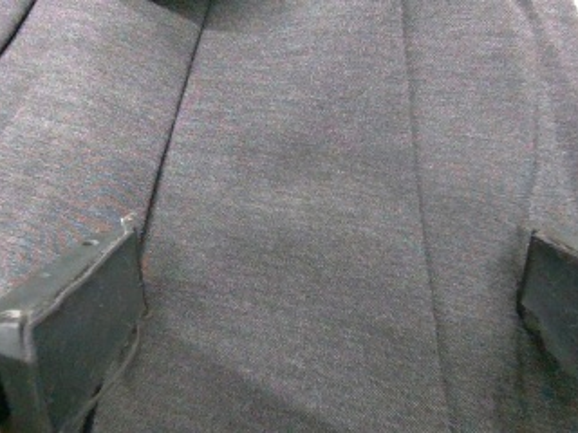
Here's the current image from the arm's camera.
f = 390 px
### Estimate depth: the spot at pixel (246, 98). (in inches) Round it.
5

### What's the distance to the spot at pixel (103, 302) from the camera position? (in inches) Round it.
3

### In this picture, how far from the camera is the spot at pixel (158, 293)? (in inches) Round it.
4

### Estimate how far from the lens the spot at pixel (490, 53) is. (in inches) Round it.
5

### Work out how far the spot at pixel (246, 98) is from the spot at pixel (490, 53). (in inches) Round it.
3

### Find the distance between the spot at pixel (372, 175) and the camera. (in inches) Round it.
4

